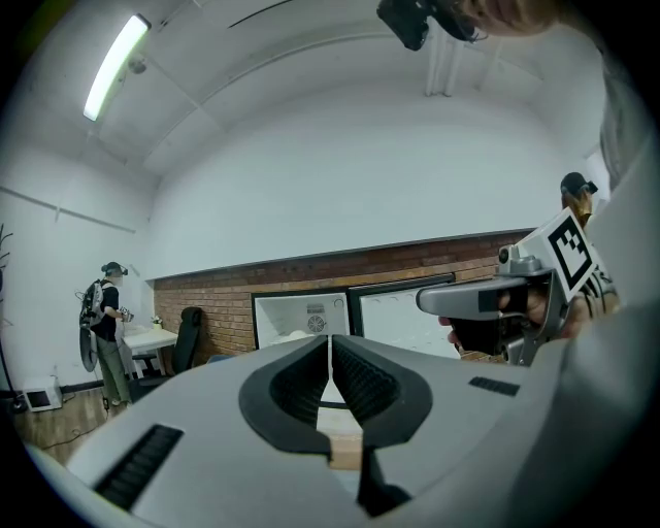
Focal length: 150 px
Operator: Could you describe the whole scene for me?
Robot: The room has white upper walls, a band of brick and a bright tube light on the ceiling. A person with a cap and backpack stands by a white table on the left, while a hand on the right holds a grey device with a black-and-white marker. A gripper with dark ridged jaws fills the foreground, in front of an open white compartment with a dark frame.
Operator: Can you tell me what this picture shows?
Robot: A wide-angle view from a gripper with black jaws shows a white-walled room with a brick strip, an open white compartment and people holding or wearing equipment.
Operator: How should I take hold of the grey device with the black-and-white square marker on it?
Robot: By its handle, keeping the marker uncovered.
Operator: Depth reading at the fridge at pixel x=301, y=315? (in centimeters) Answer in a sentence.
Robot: The distance between the lens and the fridge at pixel x=301, y=315 is 74.9 cm.
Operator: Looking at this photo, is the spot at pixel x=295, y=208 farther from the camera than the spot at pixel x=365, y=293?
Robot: yep
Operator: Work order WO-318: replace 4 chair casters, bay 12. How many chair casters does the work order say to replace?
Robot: The work order says to replace 4 chair casters.
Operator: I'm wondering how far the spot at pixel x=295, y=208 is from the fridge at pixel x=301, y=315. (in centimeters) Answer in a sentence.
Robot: distance from the fridge at pixel x=301, y=315 to the spot at pixel x=295, y=208 is roughly 63.1 cm
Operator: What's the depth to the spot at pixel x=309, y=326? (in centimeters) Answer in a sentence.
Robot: The z-distance from the camera to the spot at pixel x=309, y=326 is 72.9 cm.
